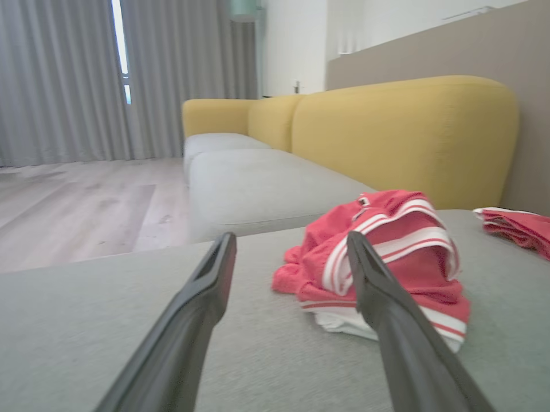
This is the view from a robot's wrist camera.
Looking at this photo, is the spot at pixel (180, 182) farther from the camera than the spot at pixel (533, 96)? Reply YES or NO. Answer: YES
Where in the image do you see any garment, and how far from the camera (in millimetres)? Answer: (409, 252), 234 millimetres
